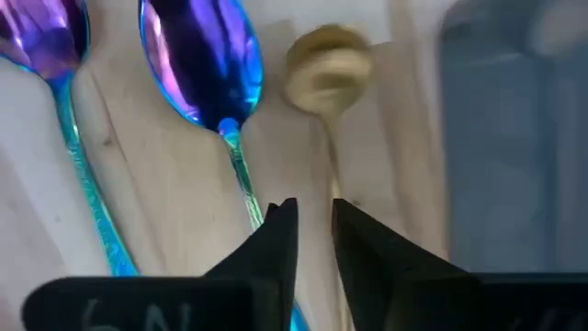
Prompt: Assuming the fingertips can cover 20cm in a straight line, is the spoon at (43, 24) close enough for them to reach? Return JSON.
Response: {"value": true}

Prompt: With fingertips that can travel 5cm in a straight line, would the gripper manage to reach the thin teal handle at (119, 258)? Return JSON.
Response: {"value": false}

